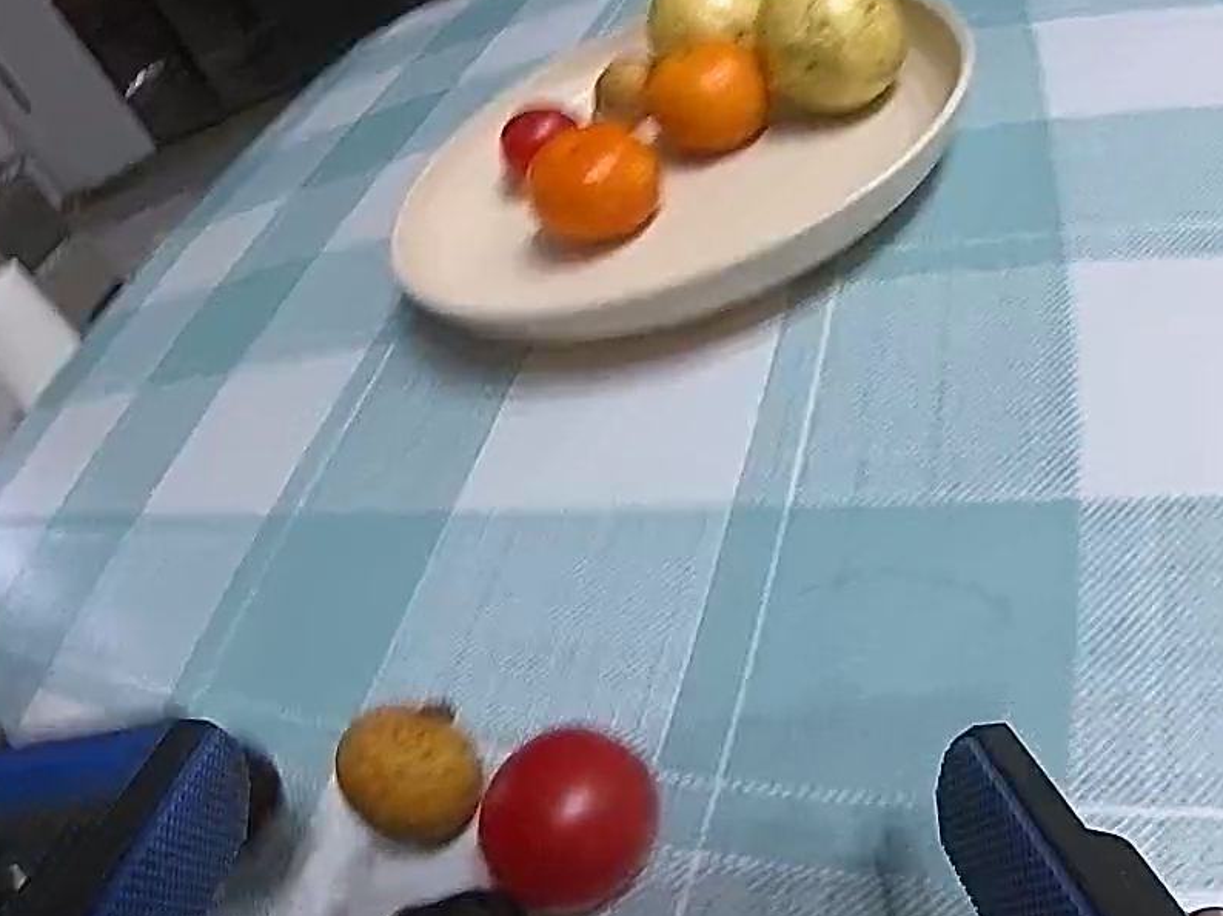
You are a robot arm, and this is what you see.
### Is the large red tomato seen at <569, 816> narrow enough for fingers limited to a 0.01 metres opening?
no

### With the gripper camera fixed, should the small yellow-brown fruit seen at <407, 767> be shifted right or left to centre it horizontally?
right

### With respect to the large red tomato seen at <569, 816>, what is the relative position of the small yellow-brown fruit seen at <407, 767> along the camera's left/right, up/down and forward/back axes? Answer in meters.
0.029 to the left; 0.001 up; 0.021 forward

